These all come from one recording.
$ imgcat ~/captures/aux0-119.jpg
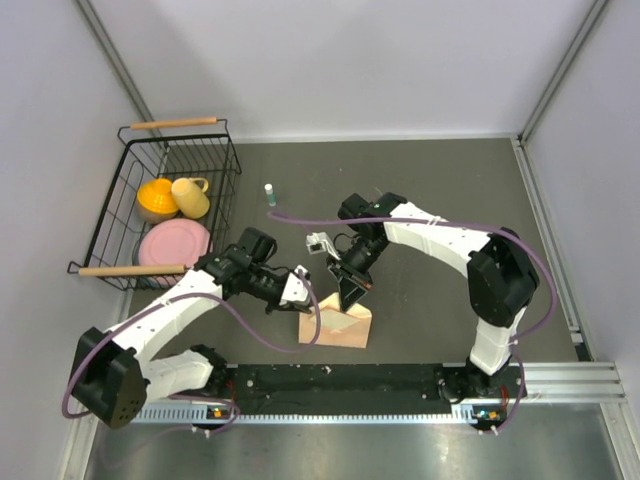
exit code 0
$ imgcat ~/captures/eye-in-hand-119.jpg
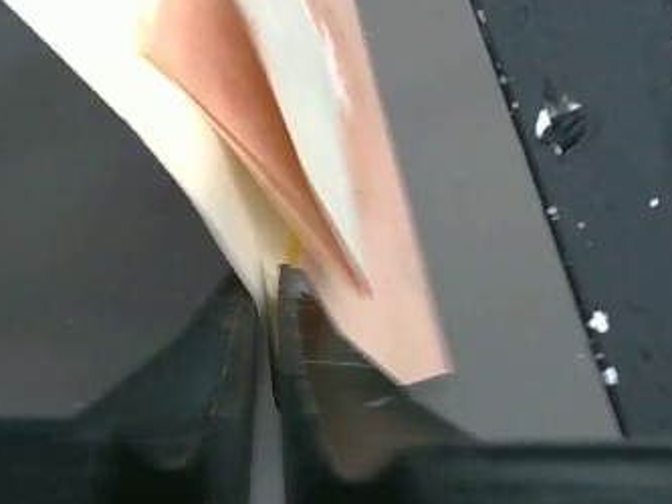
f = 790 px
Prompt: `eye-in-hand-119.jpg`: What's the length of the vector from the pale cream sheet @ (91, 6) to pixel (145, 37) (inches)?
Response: 0.5

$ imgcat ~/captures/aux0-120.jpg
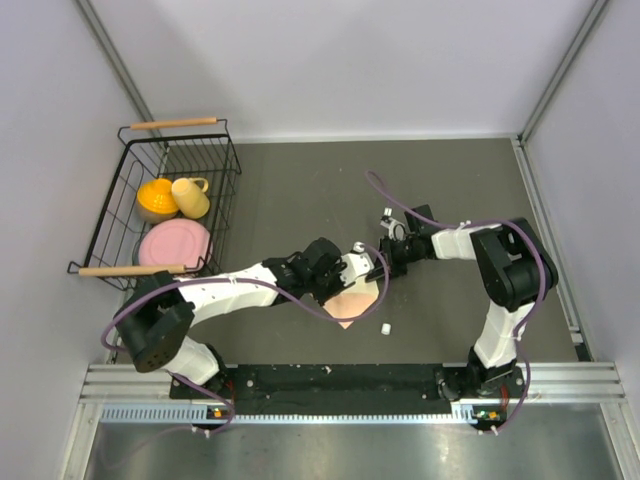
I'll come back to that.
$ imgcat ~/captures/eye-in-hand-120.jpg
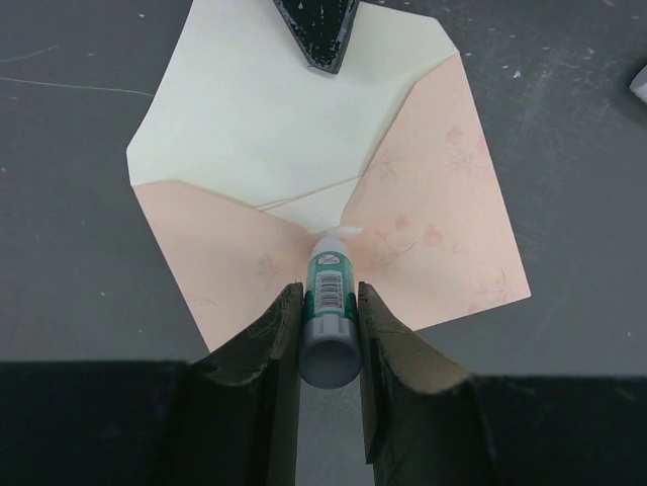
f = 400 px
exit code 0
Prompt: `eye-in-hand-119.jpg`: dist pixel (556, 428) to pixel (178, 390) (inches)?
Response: 7.9

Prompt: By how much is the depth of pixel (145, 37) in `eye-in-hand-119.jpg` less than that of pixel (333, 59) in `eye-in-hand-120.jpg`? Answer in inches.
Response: 1.0

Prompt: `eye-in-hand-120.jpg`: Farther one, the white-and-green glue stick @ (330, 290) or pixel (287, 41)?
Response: pixel (287, 41)

